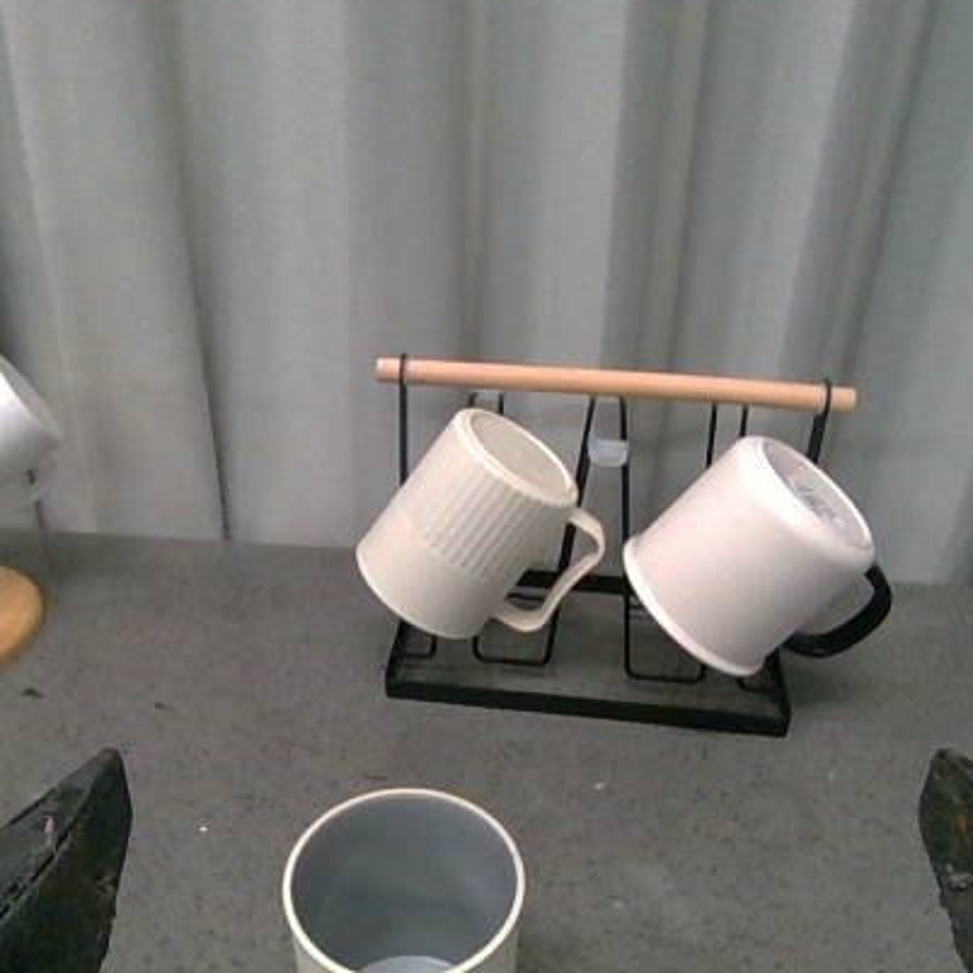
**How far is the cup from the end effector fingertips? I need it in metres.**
Around 0.334 metres to the cup.

